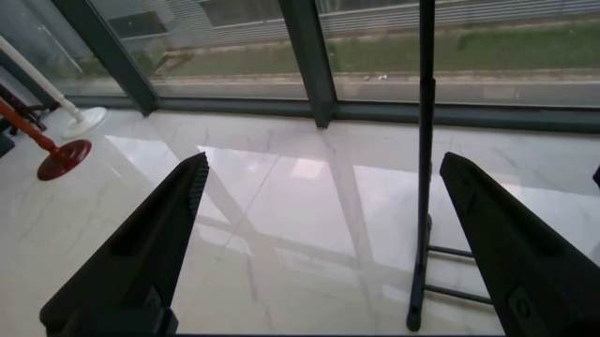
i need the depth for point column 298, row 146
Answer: 1712 millimetres
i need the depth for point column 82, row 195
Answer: 2048 millimetres
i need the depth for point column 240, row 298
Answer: 1203 millimetres
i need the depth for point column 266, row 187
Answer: 1570 millimetres
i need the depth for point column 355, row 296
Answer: 1089 millimetres
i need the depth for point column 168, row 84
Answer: 2452 millimetres
